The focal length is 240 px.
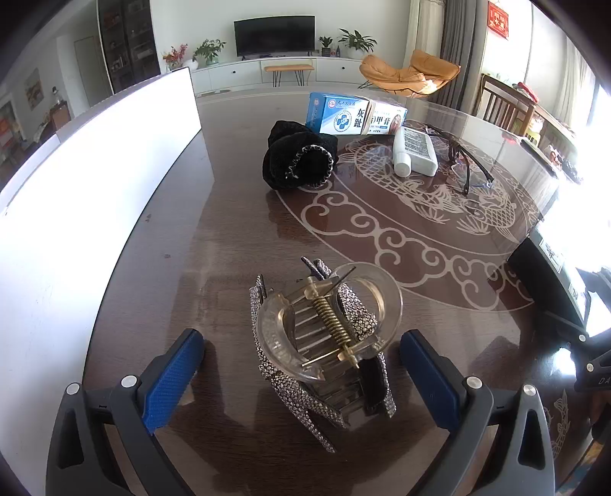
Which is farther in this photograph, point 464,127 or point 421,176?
point 464,127

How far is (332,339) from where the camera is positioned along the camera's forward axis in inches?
3.34

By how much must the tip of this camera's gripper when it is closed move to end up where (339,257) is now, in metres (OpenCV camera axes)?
(0.025, -0.039, 0.013)

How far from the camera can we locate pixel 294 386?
8.6 cm

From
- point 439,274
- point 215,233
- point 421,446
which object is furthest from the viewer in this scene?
point 215,233

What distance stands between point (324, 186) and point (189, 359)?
0.520ft

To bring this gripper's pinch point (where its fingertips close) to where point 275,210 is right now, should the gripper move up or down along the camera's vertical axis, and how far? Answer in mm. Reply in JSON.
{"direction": "up", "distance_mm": 74}

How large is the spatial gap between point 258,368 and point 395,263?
0.102 metres

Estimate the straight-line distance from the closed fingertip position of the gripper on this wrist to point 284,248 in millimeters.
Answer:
49

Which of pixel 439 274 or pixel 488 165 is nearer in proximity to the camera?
pixel 439 274

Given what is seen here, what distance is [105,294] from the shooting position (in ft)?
0.421

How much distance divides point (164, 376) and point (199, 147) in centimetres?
25.9

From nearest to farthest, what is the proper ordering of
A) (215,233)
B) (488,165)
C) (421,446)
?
(421,446), (215,233), (488,165)

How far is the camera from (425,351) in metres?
0.084

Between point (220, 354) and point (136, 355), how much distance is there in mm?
55

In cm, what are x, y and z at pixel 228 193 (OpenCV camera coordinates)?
(-5.8, -5.9, 18.2)

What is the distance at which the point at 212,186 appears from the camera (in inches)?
7.47

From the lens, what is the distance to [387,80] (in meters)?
1.322

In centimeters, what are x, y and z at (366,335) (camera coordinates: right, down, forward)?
(2.6, 2.8, 8.7)

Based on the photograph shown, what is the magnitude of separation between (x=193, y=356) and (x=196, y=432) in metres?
0.041

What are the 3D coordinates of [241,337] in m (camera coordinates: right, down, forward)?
(-0.030, 0.038, 0.116)

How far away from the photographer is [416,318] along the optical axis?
0.120 m

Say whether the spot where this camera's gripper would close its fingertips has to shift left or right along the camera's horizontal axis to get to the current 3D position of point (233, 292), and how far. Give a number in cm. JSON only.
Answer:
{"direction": "left", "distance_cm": 3.7}

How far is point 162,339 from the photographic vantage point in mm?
113

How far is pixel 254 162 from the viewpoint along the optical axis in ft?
0.688

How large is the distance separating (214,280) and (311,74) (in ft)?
9.162

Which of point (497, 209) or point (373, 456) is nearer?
point (373, 456)
